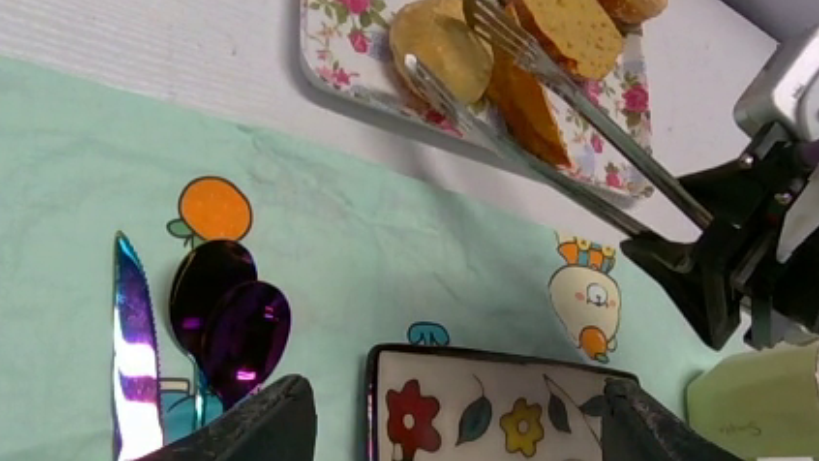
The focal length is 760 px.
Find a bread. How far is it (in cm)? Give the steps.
Position in the image: (442, 47)
Endpoints: (392, 50), (492, 50)
Size in the image = 492 − 392 = 100 px
True size ≈ 6.0 cm
Distance = focal length × true size / size in the image = 760 × 6.0 / 100 = 45.6 cm
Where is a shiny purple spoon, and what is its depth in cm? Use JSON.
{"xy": [227, 312], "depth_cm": 33.5}
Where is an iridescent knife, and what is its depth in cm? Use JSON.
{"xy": [130, 349], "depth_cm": 32.6}
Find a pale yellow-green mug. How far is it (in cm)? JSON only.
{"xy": [779, 409], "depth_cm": 49.9}
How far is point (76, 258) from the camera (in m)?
0.321
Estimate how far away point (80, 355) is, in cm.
31.3
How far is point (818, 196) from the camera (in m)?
0.276
